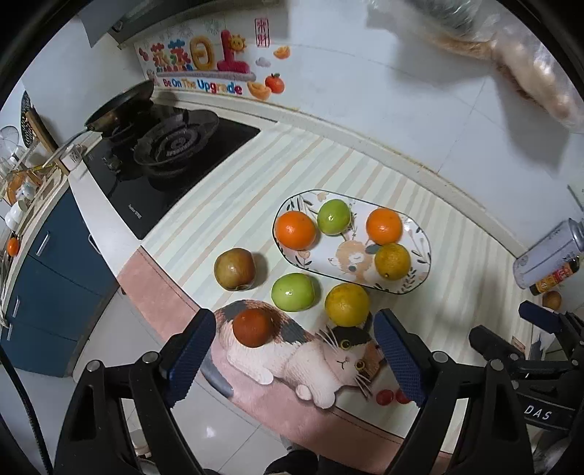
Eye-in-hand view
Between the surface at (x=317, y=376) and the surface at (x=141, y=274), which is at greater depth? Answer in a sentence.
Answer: Ranking the surface at (x=317, y=376) and the surface at (x=141, y=274) by depth, the farther comes out as the surface at (x=141, y=274).
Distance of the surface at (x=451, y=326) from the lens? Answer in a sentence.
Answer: The camera's distance to the surface at (x=451, y=326) comes out to 310 mm.
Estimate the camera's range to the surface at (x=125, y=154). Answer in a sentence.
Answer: As far as I can tell, the surface at (x=125, y=154) is 528 mm from the camera.
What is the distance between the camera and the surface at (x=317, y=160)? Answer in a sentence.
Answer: From where the picture was taken, the surface at (x=317, y=160) is about 479 mm away.
